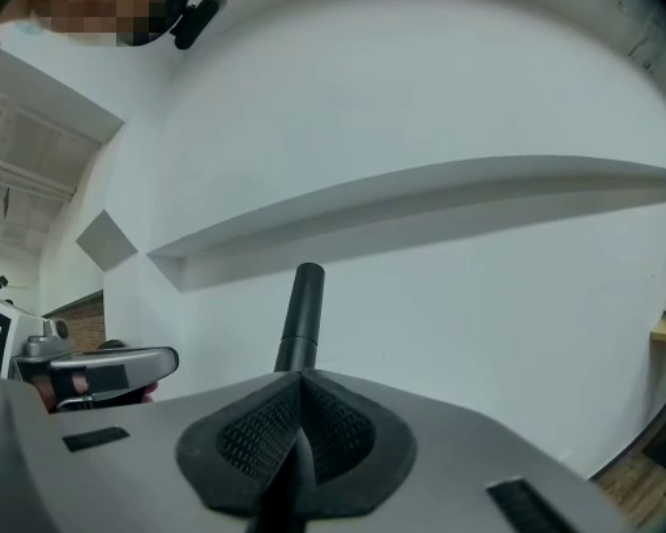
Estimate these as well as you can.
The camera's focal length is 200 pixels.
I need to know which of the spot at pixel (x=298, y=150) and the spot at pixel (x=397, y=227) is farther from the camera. The spot at pixel (x=397, y=227), it's more distant.
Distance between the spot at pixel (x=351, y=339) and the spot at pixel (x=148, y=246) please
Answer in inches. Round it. My estimate is 31 inches.
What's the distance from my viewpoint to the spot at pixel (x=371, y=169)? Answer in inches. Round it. Its depth is about 18 inches.
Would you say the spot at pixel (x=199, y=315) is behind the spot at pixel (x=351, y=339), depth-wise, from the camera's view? Yes.
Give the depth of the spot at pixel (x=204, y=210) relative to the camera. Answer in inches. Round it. 20 inches.
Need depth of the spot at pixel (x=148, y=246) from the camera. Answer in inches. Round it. It's 22 inches away.
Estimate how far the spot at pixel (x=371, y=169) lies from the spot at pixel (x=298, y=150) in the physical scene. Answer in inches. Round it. Roughly 8 inches.
